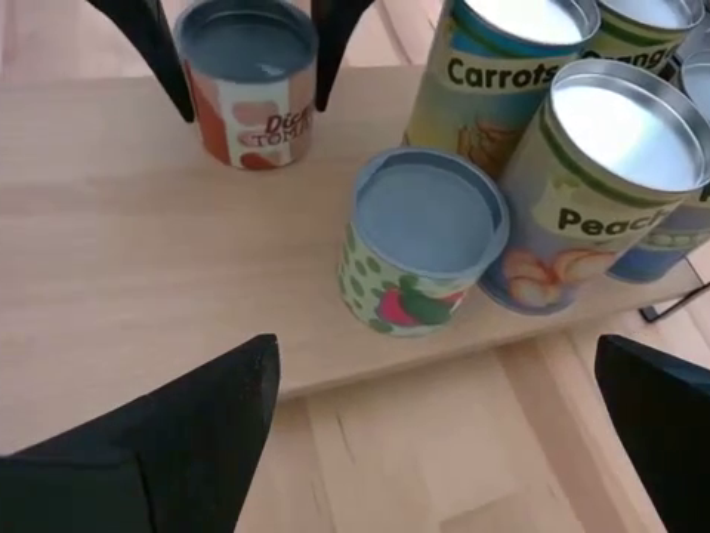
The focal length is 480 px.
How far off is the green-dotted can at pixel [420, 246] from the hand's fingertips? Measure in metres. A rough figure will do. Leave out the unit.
0.08

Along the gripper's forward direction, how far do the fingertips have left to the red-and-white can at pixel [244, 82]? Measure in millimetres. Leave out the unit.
122

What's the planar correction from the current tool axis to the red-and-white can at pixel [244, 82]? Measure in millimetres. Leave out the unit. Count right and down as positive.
[-78, -59]

